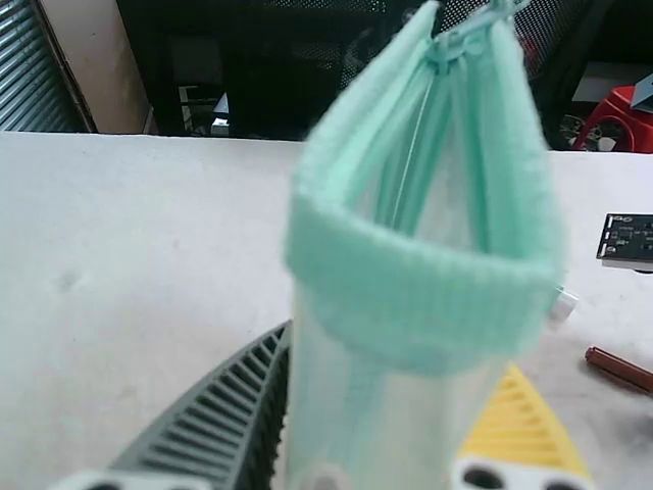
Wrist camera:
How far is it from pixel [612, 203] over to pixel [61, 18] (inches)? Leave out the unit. 37
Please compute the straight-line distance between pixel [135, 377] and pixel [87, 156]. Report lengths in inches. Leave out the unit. 10
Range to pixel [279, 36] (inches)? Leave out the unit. 21
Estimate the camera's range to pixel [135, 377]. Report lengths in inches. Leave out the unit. 11
